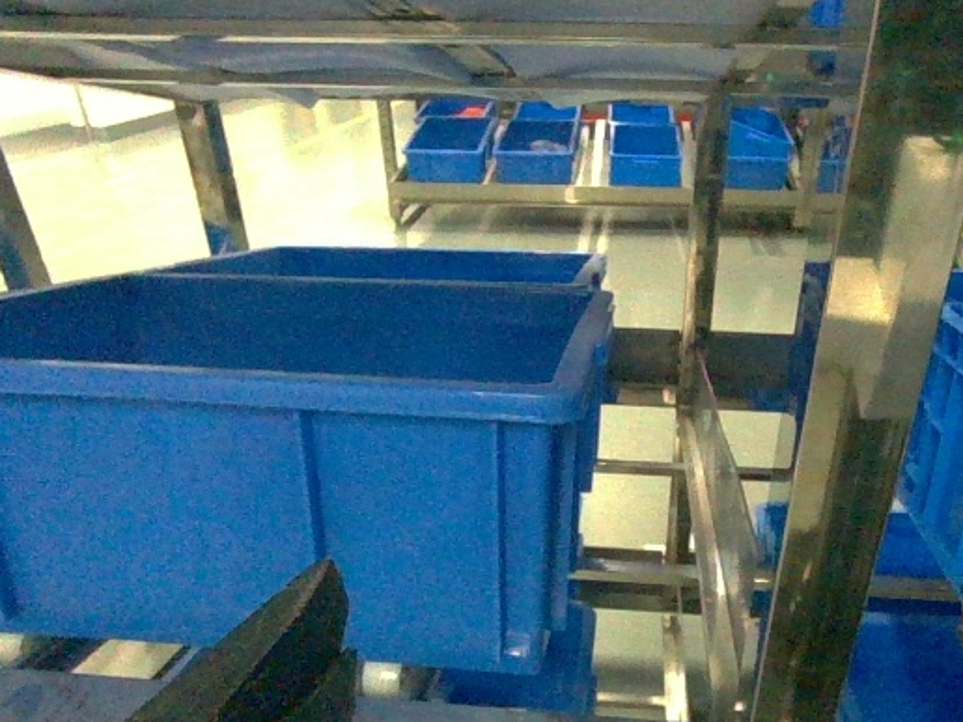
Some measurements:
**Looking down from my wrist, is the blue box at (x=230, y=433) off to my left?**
yes

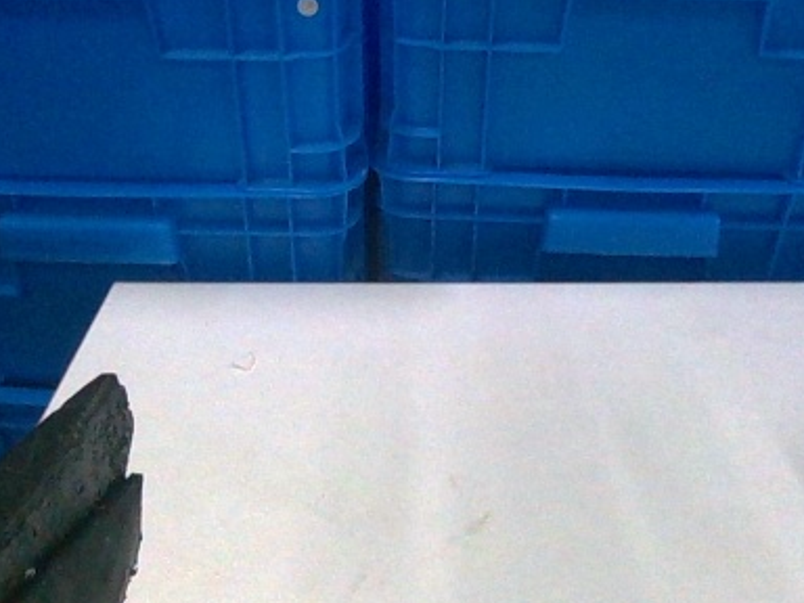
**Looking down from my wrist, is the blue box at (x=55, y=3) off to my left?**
yes

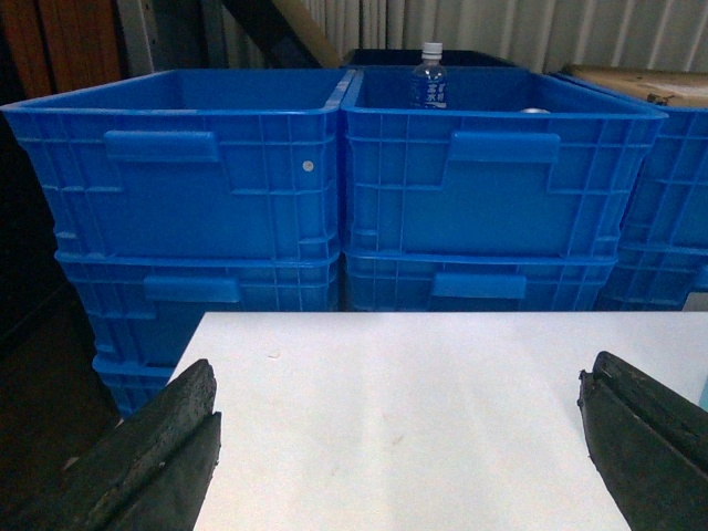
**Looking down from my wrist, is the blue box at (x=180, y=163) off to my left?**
yes

